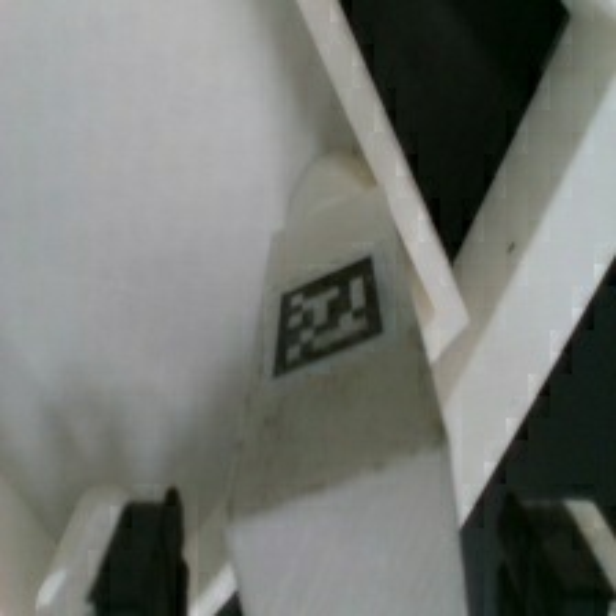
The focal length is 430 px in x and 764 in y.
- Can you tell how far point <218, 339> is from the camera, in centimeters?
- 15.3 cm
- Let me know the depth of point <72, 323>. [centimeters]
- 15.3 cm
- What's the distance to point <4, 116> from the camera position, in centimeters?
- 13.6 cm
